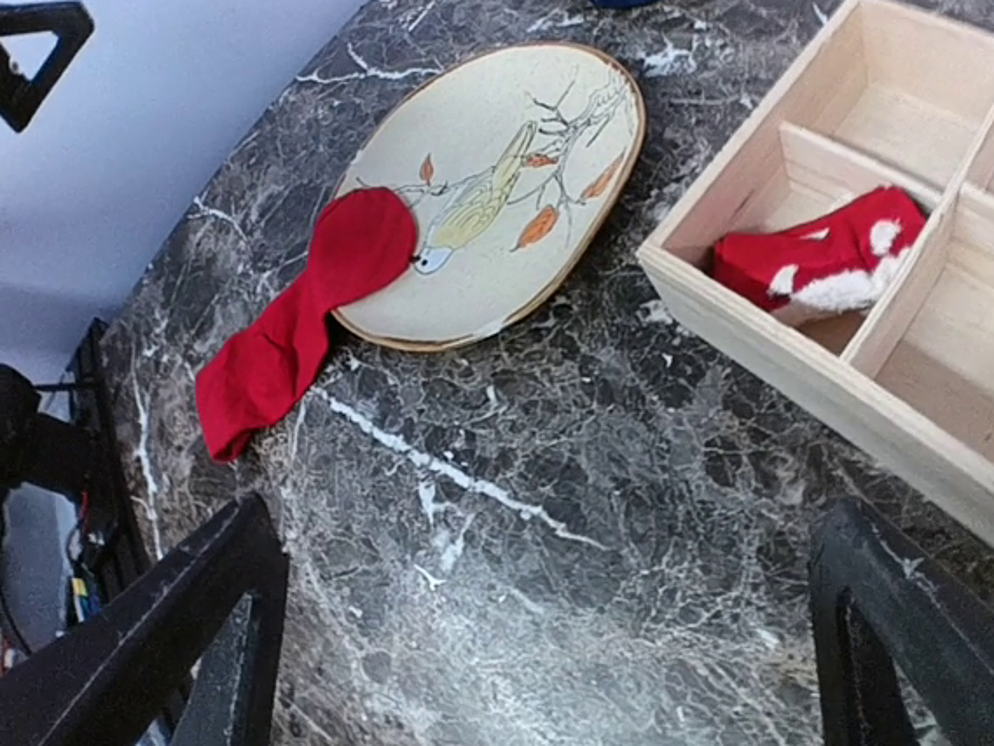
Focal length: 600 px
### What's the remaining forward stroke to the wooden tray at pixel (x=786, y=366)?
90 mm.

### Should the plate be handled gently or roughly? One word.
Gently

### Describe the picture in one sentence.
A red sock lies partly on an oval plate decorated with a bird, next to a divided wooden box holding a red and white fabric item, on a dark marbled surface with black gripper fingers in view.

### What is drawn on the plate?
A bird, branches and orange leaves

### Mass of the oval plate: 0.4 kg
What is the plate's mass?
0.4 kg

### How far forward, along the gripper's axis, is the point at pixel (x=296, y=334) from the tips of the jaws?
Around 229 mm to go.

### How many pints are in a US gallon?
There are 8 pints in a US gallon.

